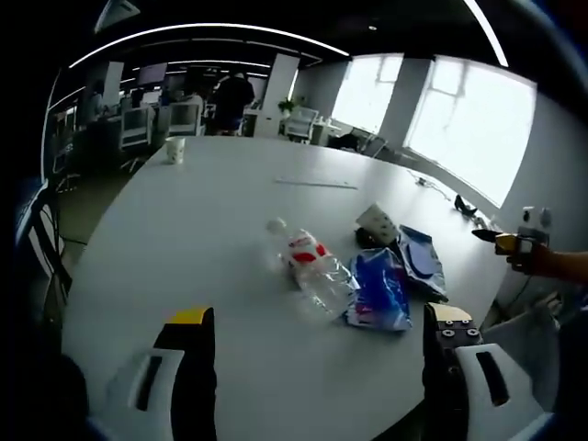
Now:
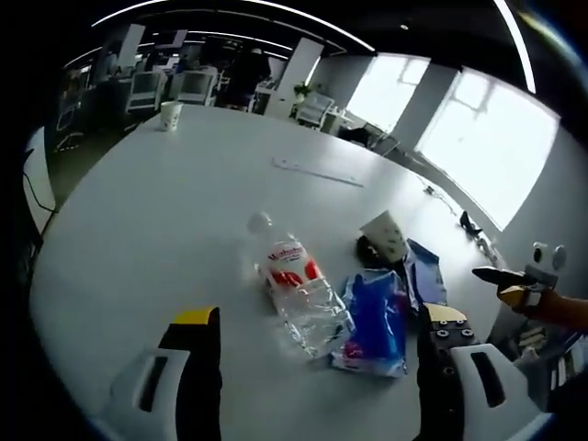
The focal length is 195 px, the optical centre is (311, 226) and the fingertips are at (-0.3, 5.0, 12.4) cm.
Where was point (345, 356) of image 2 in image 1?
[358, 315]
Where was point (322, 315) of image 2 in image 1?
[334, 283]
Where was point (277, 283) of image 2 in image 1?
[298, 262]
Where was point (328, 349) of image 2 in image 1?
[343, 311]
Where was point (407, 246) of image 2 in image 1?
[399, 230]
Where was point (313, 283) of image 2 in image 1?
[324, 258]
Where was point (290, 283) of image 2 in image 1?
[307, 260]
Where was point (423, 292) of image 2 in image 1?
[419, 266]
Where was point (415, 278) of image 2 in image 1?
[410, 256]
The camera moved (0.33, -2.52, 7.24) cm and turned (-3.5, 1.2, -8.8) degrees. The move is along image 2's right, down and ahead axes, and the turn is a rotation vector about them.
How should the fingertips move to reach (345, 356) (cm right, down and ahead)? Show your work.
Same point in image 1: (358, 315)
Lens distortion: too large to triangulate
Depth by eye ≈ 16.6 cm
Right of the camera ≈ 3.5 cm
Down from the camera ≈ 13.3 cm
Offset = (right, down, depth) − fingertips = (3.5, 13.3, 16.6) − (-0.3, 5.0, 12.4) = (3.8, 8.3, 4.2) cm
Between the fingers? no
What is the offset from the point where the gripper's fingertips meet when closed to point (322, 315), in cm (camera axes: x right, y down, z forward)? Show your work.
Same point in image 1: (334, 283)
Lens distortion: too large to triangulate
Depth by eye ≈ 17.4 cm
Right of the camera ≈ 1.0 cm
Down from the camera ≈ 8.6 cm
Offset = (right, down, depth) − fingertips = (1.0, 8.6, 17.4) − (-0.3, 5.0, 12.4) = (1.3, 3.6, 5.0) cm
Between the fingers? no
